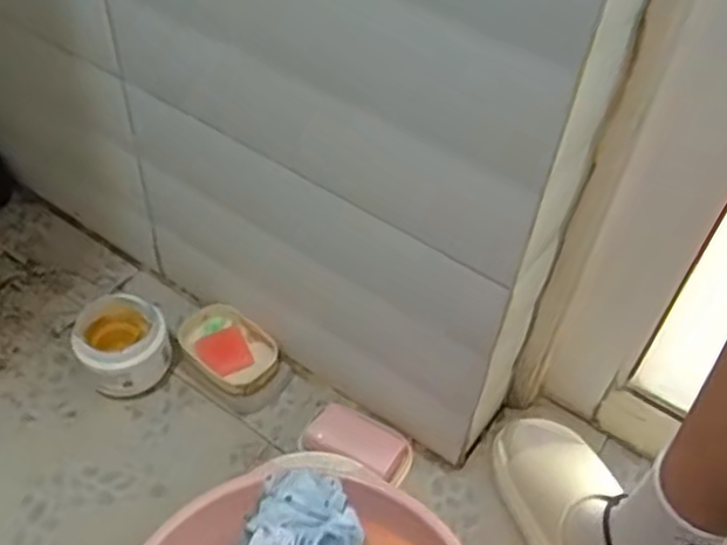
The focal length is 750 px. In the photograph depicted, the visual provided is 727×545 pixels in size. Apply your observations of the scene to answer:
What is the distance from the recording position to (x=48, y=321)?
95.1 centimetres

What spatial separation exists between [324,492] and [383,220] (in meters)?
0.293

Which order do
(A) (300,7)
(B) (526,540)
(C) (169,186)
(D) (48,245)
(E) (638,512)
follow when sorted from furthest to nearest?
(D) (48,245), (C) (169,186), (B) (526,540), (E) (638,512), (A) (300,7)

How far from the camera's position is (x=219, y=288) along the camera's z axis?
0.927 metres

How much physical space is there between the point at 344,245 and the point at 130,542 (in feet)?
1.227

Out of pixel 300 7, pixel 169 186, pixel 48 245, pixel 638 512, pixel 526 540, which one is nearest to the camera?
pixel 300 7

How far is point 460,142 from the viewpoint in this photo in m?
0.567

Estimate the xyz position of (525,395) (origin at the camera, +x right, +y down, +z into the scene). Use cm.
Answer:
(19.1, 14.6, 88.2)

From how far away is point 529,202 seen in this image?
1.817 feet

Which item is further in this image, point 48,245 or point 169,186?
point 48,245

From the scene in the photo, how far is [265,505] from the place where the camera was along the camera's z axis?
0.422 meters

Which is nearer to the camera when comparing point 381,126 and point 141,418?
point 381,126

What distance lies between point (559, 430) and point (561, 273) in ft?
0.605

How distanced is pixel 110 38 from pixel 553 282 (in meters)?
0.512

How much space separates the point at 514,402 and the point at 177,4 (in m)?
0.571

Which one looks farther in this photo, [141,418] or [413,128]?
[141,418]

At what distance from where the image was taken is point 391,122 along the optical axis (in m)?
0.575

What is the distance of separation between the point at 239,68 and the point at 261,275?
0.267m

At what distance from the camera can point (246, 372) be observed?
879 mm

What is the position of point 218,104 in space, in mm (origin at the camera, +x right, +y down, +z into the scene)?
(-136, -157, 705)

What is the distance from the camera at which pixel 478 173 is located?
21.97 inches

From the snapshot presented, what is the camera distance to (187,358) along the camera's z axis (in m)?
0.903

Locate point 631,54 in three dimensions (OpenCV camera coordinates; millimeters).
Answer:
(193, -157, 536)
